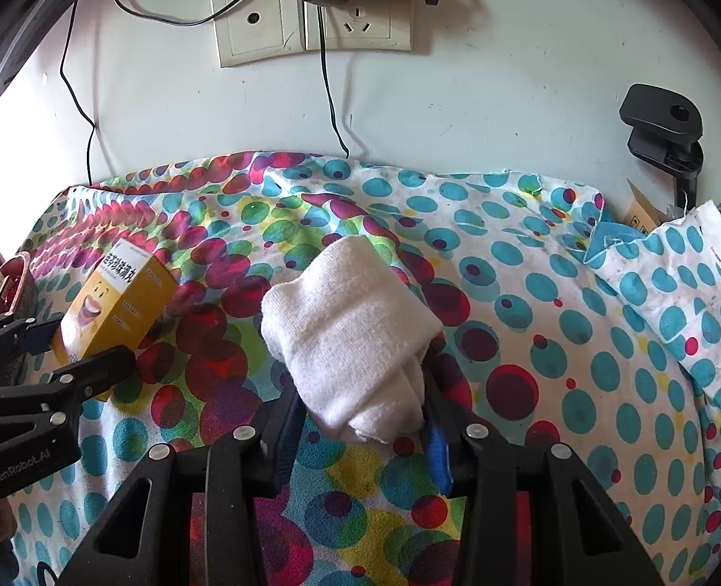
Q1. how far away is point 430,229 from the camera in this shot
A1. The depth is 7.8 in.

Q2. how far away is point 427,417 from the camera in this shot
A2. The depth is 3.4 in.

Q3. how far away is point 498,467 from the camera in this shot
A3. The depth is 2.4 in.

